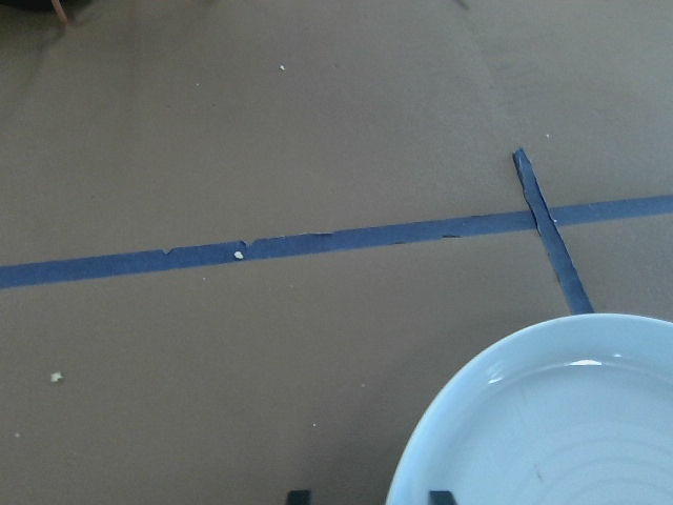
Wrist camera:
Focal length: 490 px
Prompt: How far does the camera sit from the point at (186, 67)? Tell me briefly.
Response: Around 9.8 in.

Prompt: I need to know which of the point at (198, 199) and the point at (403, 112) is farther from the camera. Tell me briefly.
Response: The point at (403, 112).

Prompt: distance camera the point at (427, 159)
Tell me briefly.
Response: 9.4 in, roughly.

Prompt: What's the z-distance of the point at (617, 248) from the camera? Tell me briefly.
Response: Maybe 8.8 in.

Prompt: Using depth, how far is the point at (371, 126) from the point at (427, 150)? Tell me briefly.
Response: approx 1.2 in

